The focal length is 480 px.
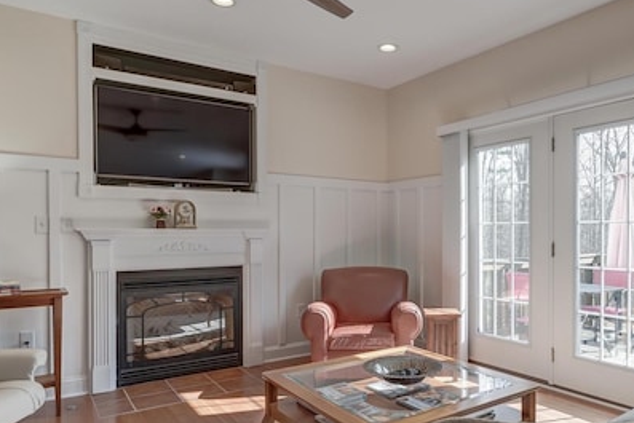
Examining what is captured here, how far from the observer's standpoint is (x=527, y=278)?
3558 mm

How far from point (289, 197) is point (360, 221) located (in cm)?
82

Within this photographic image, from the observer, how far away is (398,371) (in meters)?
2.09

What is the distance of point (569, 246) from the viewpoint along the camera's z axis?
3236 millimetres

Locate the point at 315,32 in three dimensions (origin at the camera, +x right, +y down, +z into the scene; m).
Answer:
(0.01, -1.37, 3.90)

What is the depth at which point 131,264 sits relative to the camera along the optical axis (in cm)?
386

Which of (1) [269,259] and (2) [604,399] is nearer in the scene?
(2) [604,399]

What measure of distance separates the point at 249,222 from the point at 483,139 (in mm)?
2182

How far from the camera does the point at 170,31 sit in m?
3.99

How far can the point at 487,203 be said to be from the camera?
3961 millimetres

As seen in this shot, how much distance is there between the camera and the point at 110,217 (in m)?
3.91

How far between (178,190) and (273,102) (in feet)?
3.98

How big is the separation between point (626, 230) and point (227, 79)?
340cm

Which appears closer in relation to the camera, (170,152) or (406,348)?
(406,348)

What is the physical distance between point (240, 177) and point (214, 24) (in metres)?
1.23

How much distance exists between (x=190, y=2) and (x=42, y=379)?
8.77 feet

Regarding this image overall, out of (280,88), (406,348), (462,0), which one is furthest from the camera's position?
(280,88)

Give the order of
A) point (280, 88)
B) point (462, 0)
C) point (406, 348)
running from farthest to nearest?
1. point (280, 88)
2. point (462, 0)
3. point (406, 348)

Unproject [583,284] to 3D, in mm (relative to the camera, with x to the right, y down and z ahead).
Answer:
(1899, 518, 3153)

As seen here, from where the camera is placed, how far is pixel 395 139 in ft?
16.8

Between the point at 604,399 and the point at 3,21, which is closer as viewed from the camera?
the point at 604,399

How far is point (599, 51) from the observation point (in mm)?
3167

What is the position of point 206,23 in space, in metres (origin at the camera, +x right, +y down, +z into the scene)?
(-0.79, -1.38, 3.83)
